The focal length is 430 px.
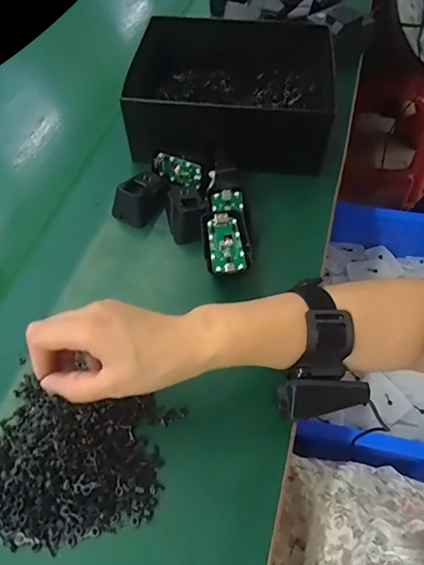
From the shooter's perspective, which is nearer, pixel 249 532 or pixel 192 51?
pixel 249 532

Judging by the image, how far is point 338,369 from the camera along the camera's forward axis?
0.324 metres

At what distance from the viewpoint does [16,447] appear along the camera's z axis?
1.123ft

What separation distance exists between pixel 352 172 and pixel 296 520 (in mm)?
1059

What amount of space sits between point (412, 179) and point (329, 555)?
1141 mm

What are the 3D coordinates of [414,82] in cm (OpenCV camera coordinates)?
(47.8, -47.3, 101.8)

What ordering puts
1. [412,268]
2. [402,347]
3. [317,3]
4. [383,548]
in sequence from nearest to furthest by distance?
[402,347] < [383,548] < [317,3] < [412,268]

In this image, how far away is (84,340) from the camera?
0.282m

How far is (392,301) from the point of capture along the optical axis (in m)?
0.317

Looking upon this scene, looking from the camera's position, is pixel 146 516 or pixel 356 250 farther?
pixel 356 250

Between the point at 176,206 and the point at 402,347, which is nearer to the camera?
the point at 402,347

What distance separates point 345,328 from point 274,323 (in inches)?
2.01

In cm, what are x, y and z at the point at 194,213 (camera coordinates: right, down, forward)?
(-1.8, -7.0, 44.1)

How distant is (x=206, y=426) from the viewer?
1.181 ft

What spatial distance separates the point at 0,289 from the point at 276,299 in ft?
0.952

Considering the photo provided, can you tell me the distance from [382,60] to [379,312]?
942 mm

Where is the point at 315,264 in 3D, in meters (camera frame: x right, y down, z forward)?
(0.109, -0.019, 0.454)

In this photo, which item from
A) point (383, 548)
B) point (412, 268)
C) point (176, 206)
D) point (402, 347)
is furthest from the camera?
point (412, 268)

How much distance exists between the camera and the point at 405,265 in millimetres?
742

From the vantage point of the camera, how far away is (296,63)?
56.5 cm

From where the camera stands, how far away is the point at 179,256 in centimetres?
46.2

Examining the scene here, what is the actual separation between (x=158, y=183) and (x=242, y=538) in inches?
13.60

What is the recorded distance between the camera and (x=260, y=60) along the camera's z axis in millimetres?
579
